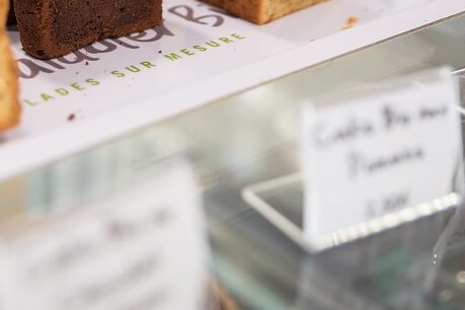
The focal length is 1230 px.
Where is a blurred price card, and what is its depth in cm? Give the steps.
Position in the image: (369, 161)
Edges: (274, 224), (458, 100)
Span in the image = √((458 - 274)² + (224 - 100)²) = 222 px
Physical span ≈ 7.7 cm
Depth = focal length · physical span / span in the image = 1230 · 7.7 / 222 = 42.7 cm
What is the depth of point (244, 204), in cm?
43.7
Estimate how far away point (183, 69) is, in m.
0.54
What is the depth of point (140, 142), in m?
0.43
